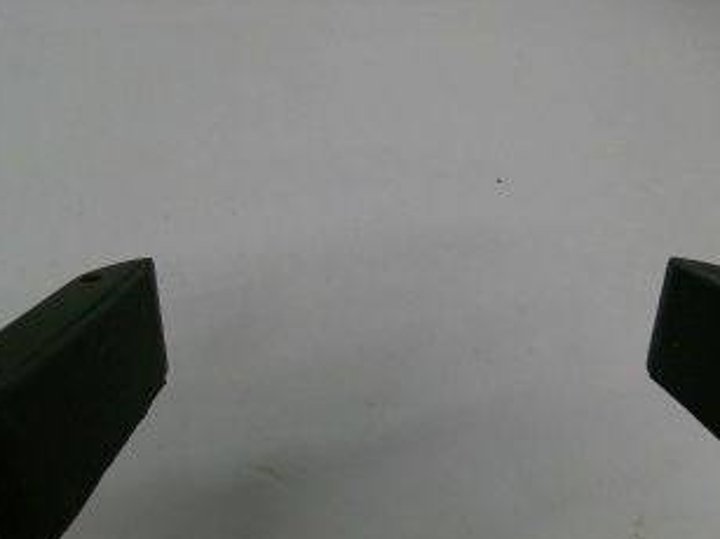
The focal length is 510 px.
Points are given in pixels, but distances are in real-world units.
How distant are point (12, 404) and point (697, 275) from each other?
95 millimetres

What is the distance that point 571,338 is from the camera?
0.16m

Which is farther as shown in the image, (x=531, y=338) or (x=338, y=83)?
(x=338, y=83)

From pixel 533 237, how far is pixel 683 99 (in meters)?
0.12

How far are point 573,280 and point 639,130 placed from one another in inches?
3.50

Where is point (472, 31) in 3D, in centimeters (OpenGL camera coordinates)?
(5.0, 10.6, -22.5)

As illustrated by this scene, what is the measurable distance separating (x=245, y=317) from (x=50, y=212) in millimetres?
66

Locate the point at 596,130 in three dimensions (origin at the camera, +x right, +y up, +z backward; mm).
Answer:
(97, 57, -206)

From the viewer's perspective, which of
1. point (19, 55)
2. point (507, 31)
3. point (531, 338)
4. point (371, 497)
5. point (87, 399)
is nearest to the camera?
point (87, 399)

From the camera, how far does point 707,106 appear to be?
8.90 inches

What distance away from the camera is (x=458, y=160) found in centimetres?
18.5

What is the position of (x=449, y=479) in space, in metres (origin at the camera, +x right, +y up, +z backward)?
(0.023, -0.054, -0.130)

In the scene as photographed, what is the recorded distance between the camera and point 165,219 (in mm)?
154

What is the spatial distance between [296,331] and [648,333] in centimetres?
11.2

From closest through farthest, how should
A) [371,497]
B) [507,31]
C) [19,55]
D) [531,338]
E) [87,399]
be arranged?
[87,399]
[371,497]
[531,338]
[19,55]
[507,31]

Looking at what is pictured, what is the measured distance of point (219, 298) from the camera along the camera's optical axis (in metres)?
0.14

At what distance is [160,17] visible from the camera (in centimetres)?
19.7

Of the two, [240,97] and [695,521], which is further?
[240,97]

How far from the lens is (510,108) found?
0.20 metres

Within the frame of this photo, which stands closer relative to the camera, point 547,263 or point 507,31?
point 547,263

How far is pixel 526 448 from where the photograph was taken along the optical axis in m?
0.14

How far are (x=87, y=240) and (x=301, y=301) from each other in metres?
0.06

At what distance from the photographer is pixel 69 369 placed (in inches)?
2.60
